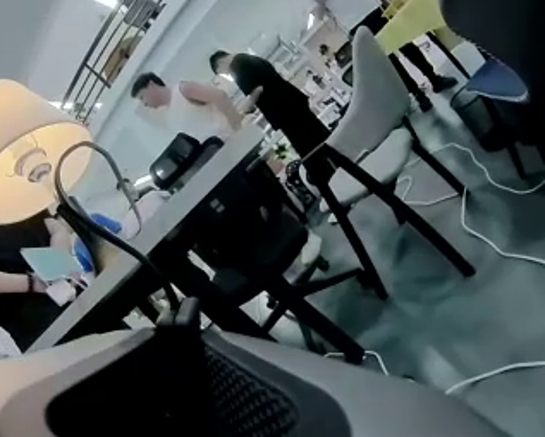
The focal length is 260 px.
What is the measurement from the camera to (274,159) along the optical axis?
11.758 ft

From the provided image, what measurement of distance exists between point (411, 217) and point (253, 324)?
62.0cm

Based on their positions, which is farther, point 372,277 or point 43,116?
point 372,277

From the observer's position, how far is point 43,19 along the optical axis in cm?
253.8

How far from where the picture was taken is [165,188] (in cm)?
139.1

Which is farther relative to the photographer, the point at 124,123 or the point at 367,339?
the point at 124,123

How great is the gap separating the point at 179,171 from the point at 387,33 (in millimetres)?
1251

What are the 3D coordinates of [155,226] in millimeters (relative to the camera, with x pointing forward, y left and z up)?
(173, 83, -6)

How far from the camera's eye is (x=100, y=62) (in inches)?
116.33

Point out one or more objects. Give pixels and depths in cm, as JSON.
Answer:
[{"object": "lamp", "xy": [21, 157], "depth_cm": 24.6}]

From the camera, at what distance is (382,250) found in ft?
4.193

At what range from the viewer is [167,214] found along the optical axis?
0.567 feet

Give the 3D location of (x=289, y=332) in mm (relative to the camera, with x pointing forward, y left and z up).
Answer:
(1262, -103, -557)

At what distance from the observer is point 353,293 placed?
1193 millimetres

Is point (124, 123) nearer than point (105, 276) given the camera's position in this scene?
No

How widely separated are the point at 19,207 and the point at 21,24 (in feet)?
16.986

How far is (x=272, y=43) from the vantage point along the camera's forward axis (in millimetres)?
2829

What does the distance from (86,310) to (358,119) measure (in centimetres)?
74.6
